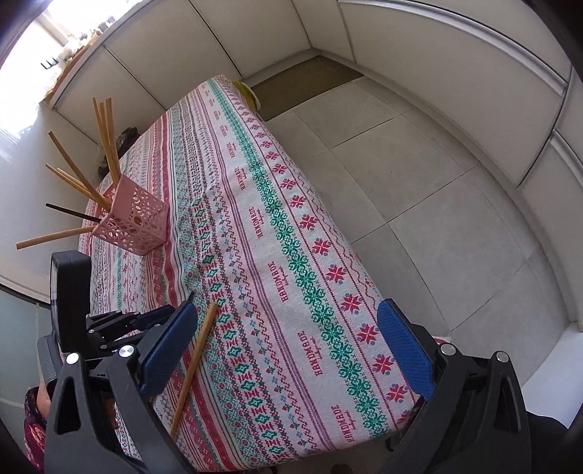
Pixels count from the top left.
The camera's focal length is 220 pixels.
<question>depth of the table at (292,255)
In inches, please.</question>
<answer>I'd estimate 8.0 in.</answer>
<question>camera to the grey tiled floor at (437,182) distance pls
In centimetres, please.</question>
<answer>Its depth is about 47.4 cm.</answer>
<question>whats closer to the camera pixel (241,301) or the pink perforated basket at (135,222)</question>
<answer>The closer one is pixel (241,301).</answer>
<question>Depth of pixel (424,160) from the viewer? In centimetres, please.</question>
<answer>About 50.6 cm.</answer>
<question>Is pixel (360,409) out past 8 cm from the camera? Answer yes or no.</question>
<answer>yes</answer>
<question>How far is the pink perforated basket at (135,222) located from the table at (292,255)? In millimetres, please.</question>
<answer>That's roughly 204 mm.</answer>
